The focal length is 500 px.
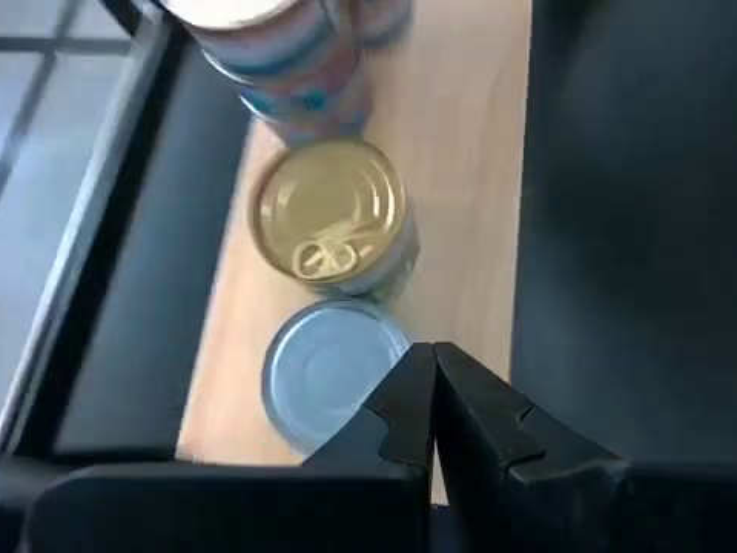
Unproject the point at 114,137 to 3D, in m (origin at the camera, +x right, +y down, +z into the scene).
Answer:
(-0.222, -0.121, 0.444)

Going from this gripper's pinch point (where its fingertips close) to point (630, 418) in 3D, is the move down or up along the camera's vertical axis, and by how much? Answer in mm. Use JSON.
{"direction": "down", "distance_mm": 66}

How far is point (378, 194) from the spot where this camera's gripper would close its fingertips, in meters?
0.158

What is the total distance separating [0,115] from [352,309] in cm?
209.8

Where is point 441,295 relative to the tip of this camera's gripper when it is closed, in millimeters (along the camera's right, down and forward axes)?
(29, -9, 191)

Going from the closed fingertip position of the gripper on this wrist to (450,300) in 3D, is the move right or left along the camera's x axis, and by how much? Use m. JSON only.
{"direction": "right", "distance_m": 0.034}

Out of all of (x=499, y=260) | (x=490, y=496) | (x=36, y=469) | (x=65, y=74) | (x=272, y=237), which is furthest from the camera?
(x=65, y=74)

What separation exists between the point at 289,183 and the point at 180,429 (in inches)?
7.02

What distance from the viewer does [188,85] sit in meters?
0.455

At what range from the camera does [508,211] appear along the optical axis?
1.004 feet

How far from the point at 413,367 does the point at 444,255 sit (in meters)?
0.223

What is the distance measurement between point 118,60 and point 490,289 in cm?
188.1

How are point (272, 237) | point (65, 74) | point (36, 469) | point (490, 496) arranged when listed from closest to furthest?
point (490, 496)
point (272, 237)
point (36, 469)
point (65, 74)

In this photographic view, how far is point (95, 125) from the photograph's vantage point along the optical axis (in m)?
1.682

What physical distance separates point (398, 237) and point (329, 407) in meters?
0.095

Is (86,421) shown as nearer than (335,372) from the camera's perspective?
No

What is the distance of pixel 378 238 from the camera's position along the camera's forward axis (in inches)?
9.82

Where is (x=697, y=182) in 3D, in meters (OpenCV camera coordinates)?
(0.220, -0.063, 0.321)

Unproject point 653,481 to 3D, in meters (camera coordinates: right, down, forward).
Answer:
(0.020, 0.015, 0.034)

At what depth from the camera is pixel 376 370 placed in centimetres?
25.9

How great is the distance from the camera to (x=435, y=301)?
0.982 ft

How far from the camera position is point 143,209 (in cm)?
42.7

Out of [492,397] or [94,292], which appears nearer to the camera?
[492,397]

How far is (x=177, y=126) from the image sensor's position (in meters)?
0.444

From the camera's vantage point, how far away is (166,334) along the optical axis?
38.3 cm

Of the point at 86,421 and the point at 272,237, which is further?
the point at 86,421

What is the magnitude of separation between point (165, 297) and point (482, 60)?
293 millimetres
